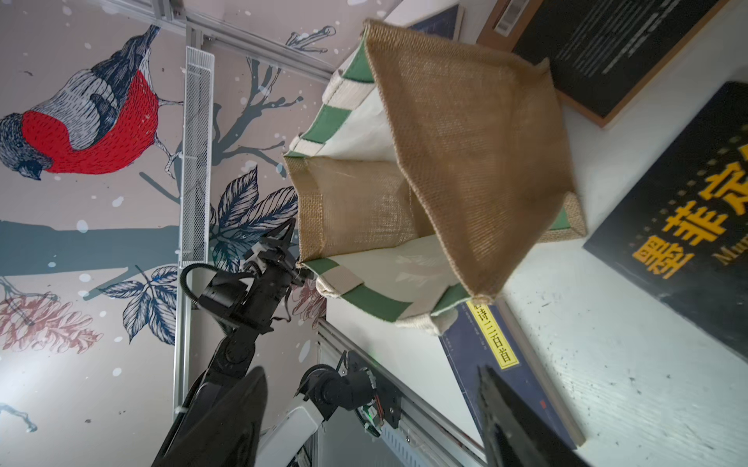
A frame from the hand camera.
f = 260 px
lateral correction for the bag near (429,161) ... right
Up or down in image to aim the fingers at the bag ... up
the bag distance along gripper axis (centimetres) ... 11.5
